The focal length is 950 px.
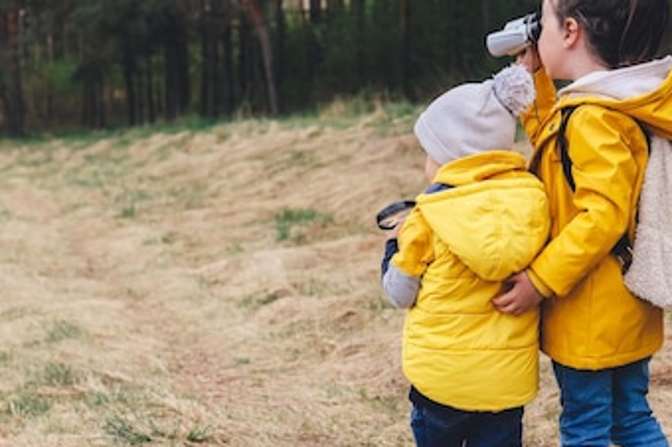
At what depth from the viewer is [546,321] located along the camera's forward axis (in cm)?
283

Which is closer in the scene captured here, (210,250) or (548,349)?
(548,349)

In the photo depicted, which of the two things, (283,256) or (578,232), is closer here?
(578,232)

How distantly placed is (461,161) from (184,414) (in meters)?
2.76

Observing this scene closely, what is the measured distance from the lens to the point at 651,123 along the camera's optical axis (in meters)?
2.69

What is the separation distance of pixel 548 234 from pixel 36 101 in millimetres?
47314

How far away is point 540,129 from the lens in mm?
2942

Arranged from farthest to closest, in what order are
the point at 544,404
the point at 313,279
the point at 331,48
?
1. the point at 331,48
2. the point at 313,279
3. the point at 544,404

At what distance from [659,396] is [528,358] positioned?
2296mm

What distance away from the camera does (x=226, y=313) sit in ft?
25.3

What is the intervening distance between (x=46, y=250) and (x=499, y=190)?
9.32 metres

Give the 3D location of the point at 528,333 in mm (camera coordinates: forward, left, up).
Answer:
(2771, -562, -320)

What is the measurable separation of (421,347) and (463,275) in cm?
25

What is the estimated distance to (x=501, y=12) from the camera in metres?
24.8

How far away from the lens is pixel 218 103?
115 feet

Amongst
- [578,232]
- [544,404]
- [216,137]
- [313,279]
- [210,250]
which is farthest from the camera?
[216,137]

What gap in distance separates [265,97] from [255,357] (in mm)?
27069

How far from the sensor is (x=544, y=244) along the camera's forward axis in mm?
2722

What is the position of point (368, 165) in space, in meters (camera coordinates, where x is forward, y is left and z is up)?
(12.95, -0.44, 0.79)

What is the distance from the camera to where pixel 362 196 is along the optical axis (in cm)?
1134

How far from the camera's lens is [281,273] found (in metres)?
8.42

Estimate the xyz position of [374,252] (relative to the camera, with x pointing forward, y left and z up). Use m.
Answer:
(9.01, -0.37, -0.27)

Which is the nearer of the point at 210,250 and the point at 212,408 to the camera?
the point at 212,408
